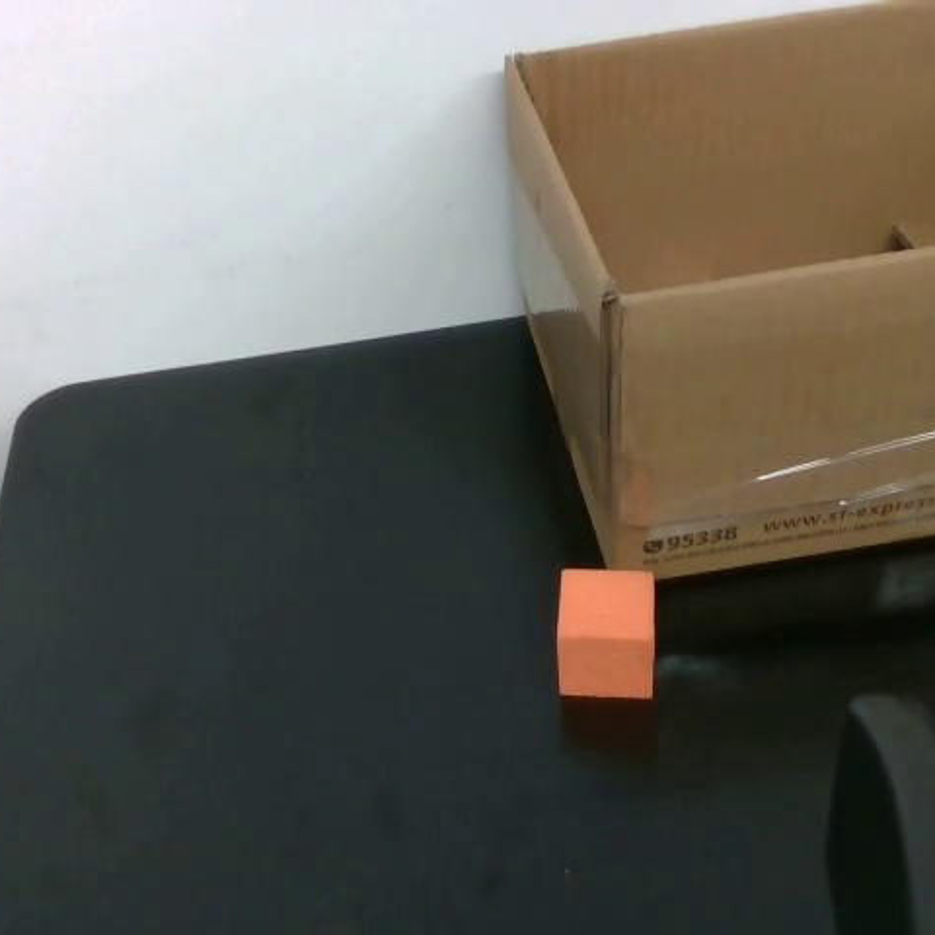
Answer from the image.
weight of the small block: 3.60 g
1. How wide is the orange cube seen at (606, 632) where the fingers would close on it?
For the orange cube seen at (606, 632), the width is 3.7 cm.
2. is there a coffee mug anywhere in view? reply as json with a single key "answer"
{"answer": "no"}
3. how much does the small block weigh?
the small block weighs 3.60 g.
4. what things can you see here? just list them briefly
an orange cube, an open cardboard box, a black table, part of a dark gripper
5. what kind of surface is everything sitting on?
it's all on a dark, black tabletop with rounded corners, up against a white wall.
